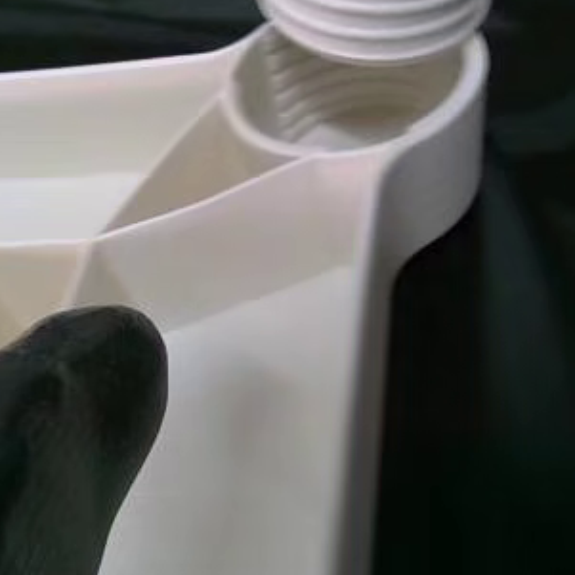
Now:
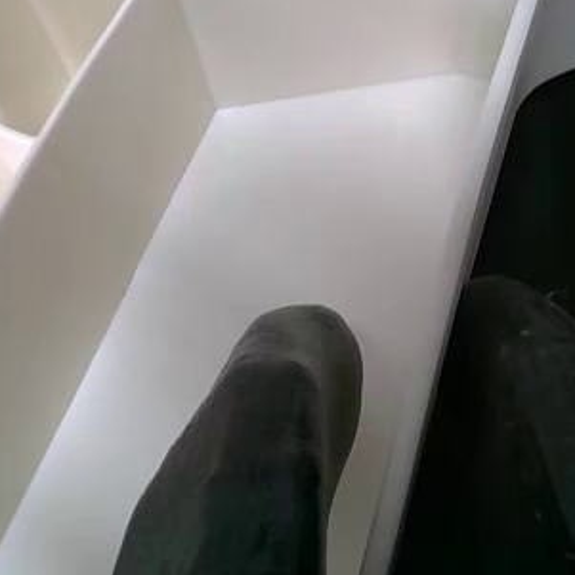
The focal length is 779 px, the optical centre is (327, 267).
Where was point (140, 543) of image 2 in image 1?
on the gripper
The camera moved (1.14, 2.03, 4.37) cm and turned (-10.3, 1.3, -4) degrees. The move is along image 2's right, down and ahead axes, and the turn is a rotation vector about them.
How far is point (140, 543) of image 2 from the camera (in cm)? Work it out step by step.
Match in image 1: it moves with the camera, so can't triangulate
Depth ≈ 6.2 cm
